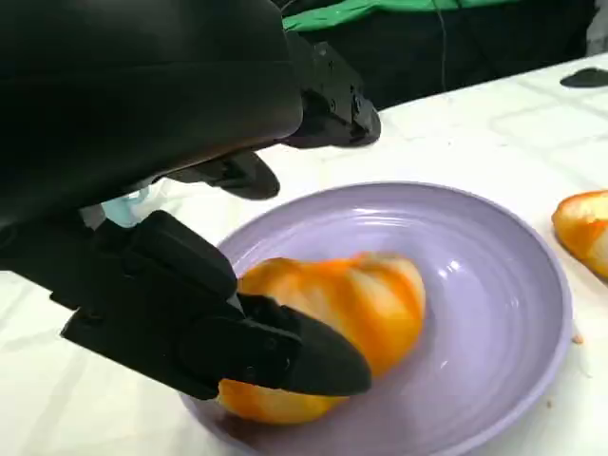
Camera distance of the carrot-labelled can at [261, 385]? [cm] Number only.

no carrot-labelled can visible

Does this frame include the plate?

yes

